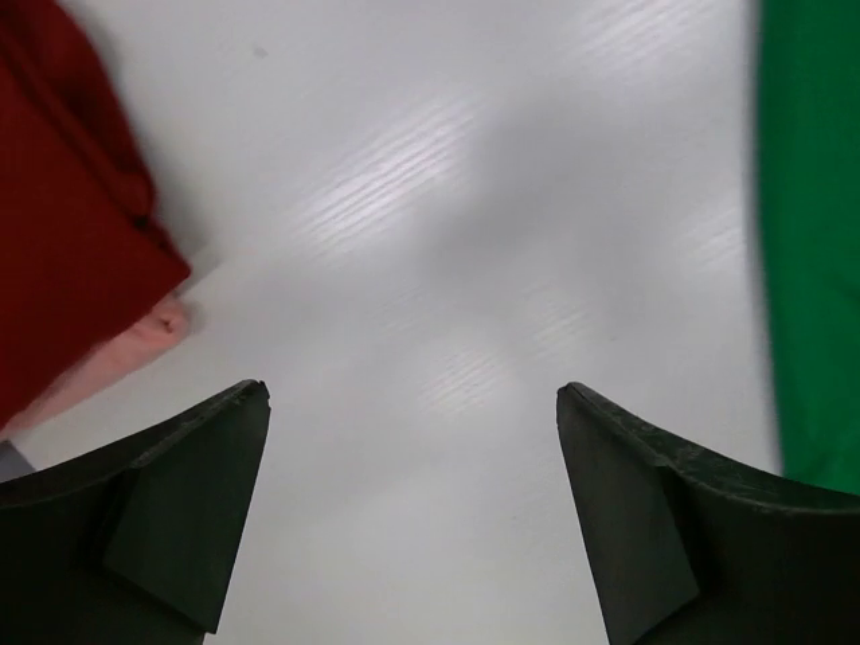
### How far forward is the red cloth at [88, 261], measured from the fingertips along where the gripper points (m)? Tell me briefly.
Around 0.093 m forward.

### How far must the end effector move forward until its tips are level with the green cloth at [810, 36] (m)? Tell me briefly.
Something like 0.154 m.

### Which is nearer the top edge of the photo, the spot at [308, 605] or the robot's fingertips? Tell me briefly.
The robot's fingertips are closer to the top edge than the spot at [308, 605].

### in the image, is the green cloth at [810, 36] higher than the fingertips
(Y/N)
Y.

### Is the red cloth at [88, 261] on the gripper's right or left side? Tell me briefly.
Left.

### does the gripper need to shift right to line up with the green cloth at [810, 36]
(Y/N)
Y

